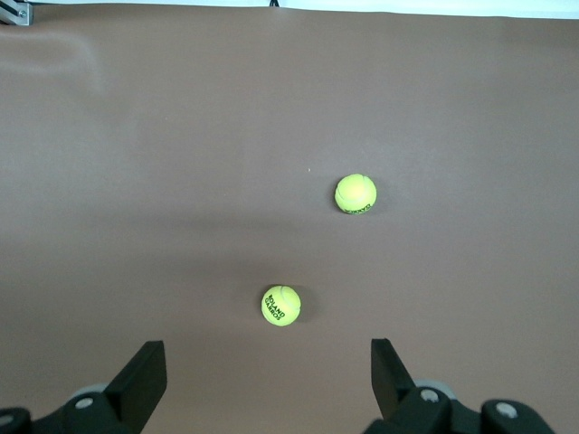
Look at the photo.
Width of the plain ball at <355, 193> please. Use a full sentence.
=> The real-world width of the plain ball at <355, 193> is close to 0.068 m.
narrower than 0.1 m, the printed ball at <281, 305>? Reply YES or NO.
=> YES
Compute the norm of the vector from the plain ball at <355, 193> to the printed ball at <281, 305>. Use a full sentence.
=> The real-world distance between the plain ball at <355, 193> and the printed ball at <281, 305> is approximately 0.222 m.
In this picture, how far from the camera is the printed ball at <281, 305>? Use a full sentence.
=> The photo places the printed ball at <281, 305> at a depth of 0.589 m.
